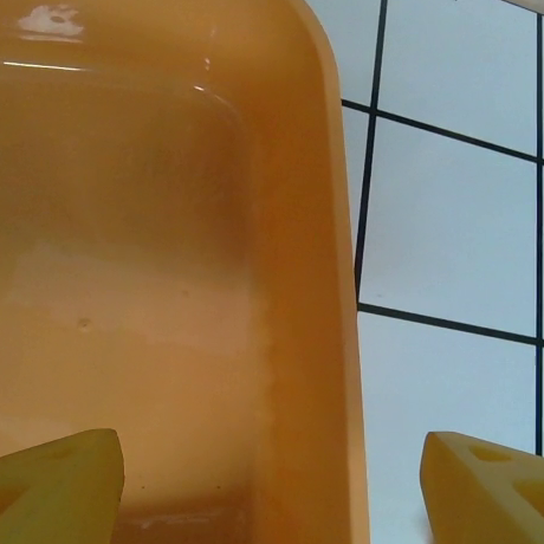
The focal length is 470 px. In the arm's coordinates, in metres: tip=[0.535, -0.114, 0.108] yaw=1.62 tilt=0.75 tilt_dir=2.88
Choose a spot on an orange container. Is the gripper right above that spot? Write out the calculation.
Orange container: pixel (121, 251)
Where the gripper would land: (205, 428)
Offset right in the image ≈ -0.037 m
Offset up in the image ≈ 0.068 m
Image right, in the arm's axes = (cos(yaw), sin(yaw)) = (cos(1.62), sin(1.62)) = (-0.049, 0.999)
Image up, in the arm's axes = (-sin(yaw), cos(yaw)) = (-0.999, -0.049)
Move = offset right · image right + offset up · image up = -0.037 · (-0.049, 0.999) + 0.068 · (-0.999, -0.049) = (-0.066, -0.040) m
Target = tip + move = (0.535, -0.114) + (-0.066, -0.040) = (0.469, -0.154) m
Distance to move = √((-0.066)² + (-0.040)²) = 0.077 m
Lined up (within 0.02 m)? 0.077 ≥ 0.02, so no
